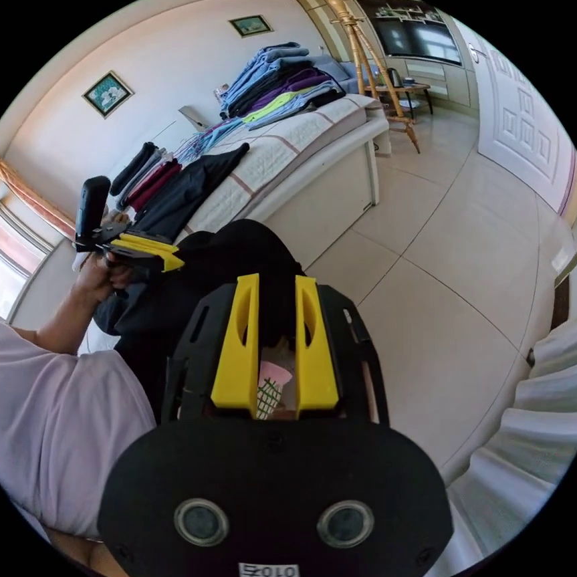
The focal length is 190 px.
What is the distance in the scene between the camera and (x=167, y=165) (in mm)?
667

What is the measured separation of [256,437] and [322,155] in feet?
2.150

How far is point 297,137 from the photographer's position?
1.476 feet

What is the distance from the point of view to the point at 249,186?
451 millimetres

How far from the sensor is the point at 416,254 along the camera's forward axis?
704 millimetres

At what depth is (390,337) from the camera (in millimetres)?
606

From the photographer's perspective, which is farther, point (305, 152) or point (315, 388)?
point (305, 152)

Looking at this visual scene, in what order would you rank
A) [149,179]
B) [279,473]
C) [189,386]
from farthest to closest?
[149,179]
[189,386]
[279,473]

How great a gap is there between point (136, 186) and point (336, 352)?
106.0 centimetres

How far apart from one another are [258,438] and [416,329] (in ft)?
2.363

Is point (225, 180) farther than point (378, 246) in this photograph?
No

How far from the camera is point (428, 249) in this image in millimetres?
688

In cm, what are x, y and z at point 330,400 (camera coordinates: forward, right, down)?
(5.8, 1.5, 3.9)

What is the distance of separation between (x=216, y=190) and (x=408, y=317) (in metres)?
0.746

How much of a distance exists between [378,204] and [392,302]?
1.883 feet

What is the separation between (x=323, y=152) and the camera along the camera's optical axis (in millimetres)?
501

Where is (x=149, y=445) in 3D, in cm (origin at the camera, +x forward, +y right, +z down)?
(3.4, -4.3, 4.7)

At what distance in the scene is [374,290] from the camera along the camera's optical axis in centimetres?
71.5

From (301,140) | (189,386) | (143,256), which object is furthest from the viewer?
(301,140)

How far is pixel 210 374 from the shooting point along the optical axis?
6.3cm

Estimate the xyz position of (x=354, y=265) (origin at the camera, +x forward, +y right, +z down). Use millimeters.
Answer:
(806, 293, -104)

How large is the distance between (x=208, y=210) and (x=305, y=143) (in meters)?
0.330
